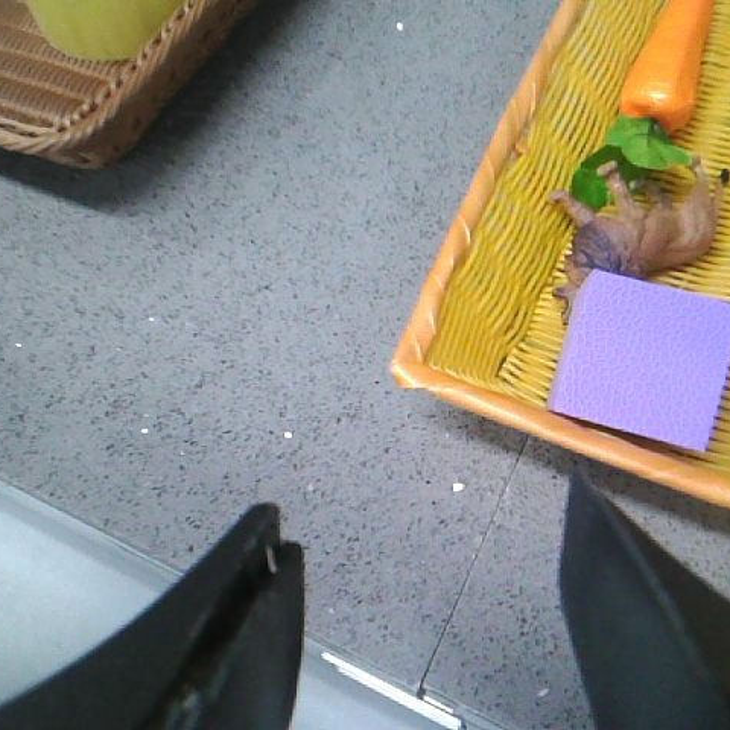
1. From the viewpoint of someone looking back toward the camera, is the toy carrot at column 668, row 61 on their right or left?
Left
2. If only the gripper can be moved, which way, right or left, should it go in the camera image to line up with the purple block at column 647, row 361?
Right
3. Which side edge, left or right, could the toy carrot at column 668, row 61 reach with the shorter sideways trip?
Right
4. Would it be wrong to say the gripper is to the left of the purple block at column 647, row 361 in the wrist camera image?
No
